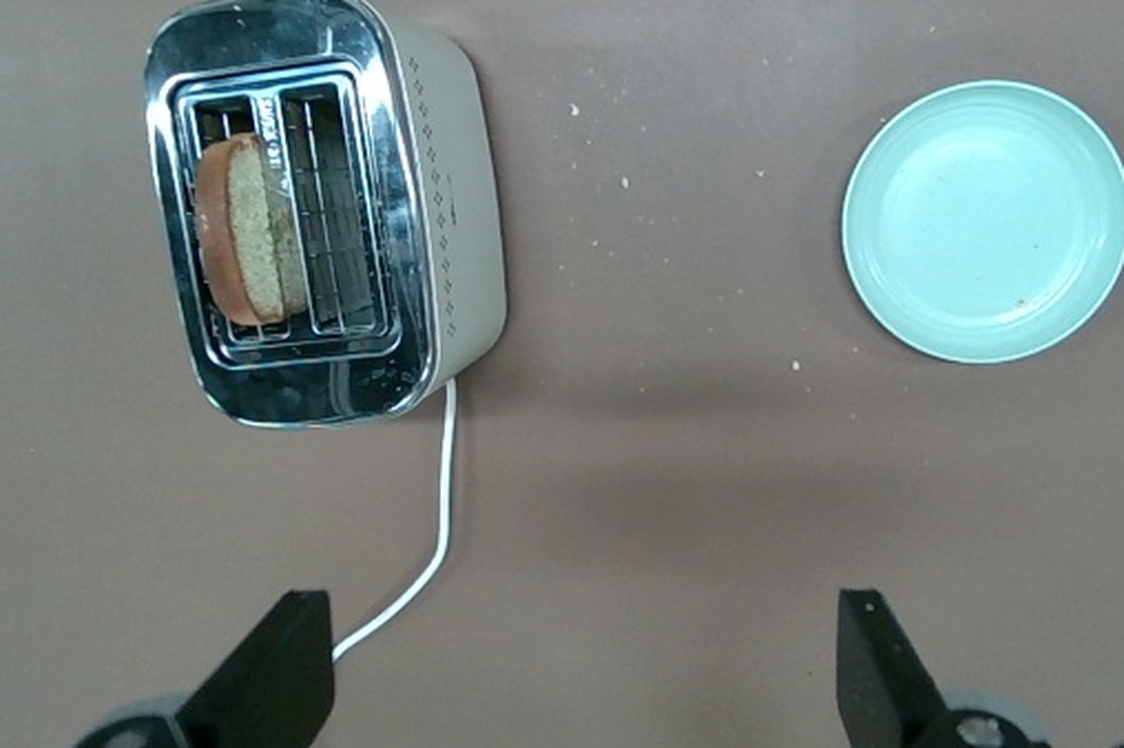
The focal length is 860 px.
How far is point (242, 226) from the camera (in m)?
0.444
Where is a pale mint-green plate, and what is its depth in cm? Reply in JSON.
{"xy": [985, 217], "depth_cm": 61.2}
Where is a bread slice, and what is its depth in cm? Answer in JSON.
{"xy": [253, 268], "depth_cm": 44.8}
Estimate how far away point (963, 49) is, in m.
0.605
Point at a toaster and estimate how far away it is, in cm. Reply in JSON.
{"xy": [361, 107], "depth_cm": 46.8}
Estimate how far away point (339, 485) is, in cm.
69.8
